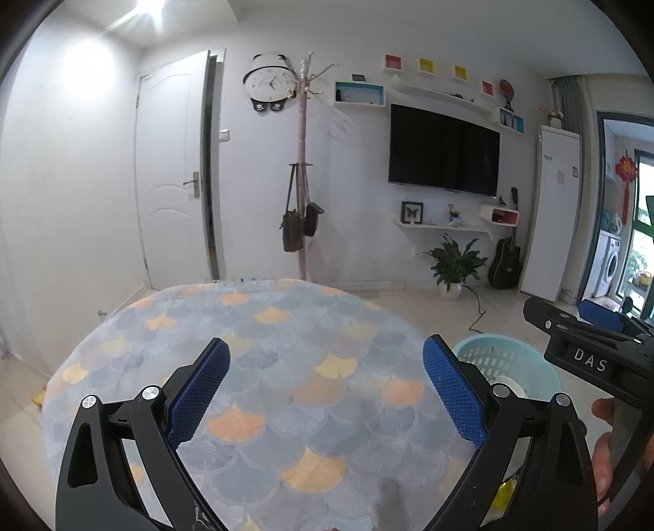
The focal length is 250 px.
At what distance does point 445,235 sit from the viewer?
6.323 ft

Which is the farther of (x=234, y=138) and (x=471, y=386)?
(x=234, y=138)

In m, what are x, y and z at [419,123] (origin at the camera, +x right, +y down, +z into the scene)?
(0.683, -1.082, 1.532)

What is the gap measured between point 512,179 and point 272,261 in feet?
7.57

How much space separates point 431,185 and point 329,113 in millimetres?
928

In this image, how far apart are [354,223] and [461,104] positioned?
4.520 feet

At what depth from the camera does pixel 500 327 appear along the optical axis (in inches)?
58.83

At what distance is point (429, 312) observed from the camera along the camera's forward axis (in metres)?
1.74

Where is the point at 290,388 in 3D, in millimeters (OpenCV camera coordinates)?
(-42, 134, 265)

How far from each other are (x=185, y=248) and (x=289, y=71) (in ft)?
5.13

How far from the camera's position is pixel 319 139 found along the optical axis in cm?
162.1

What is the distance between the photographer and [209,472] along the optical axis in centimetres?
15.0

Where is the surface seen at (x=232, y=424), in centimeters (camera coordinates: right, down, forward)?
(-9.6, 15.5, 20.8)

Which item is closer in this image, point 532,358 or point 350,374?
point 350,374

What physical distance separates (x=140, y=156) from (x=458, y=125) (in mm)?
2575

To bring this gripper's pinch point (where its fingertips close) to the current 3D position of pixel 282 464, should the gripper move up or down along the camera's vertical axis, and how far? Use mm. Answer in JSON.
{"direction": "down", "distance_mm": 137}

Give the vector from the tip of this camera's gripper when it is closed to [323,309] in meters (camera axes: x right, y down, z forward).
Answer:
(-0.006, 0.032, 0.298)

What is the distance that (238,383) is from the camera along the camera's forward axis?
263 mm

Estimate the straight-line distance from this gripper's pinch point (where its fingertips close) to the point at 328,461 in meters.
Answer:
0.14

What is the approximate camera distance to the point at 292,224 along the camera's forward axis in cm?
150.7

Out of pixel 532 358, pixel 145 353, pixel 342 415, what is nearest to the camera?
pixel 342 415

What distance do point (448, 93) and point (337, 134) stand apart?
40.06 inches

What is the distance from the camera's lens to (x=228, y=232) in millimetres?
1826

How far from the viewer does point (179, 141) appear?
56.74 inches

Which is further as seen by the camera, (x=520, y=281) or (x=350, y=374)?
(x=520, y=281)

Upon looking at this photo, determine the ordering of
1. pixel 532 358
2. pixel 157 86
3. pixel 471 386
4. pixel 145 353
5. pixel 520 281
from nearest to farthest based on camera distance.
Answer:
pixel 471 386, pixel 145 353, pixel 532 358, pixel 157 86, pixel 520 281

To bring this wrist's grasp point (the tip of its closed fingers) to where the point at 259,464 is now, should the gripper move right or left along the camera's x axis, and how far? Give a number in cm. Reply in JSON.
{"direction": "left", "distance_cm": 6.0}
